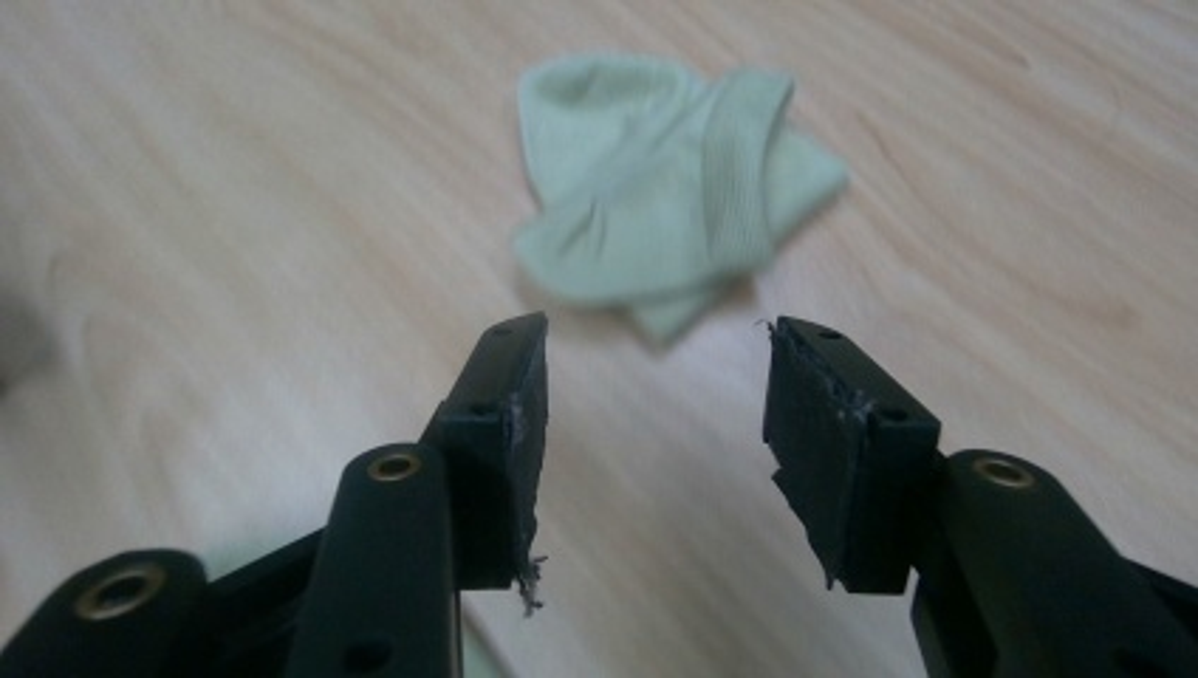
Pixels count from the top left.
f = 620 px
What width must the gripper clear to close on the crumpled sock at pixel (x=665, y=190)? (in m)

Something like 0.090 meters.

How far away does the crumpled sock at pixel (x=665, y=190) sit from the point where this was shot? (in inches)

Maybe 7.1 inches.

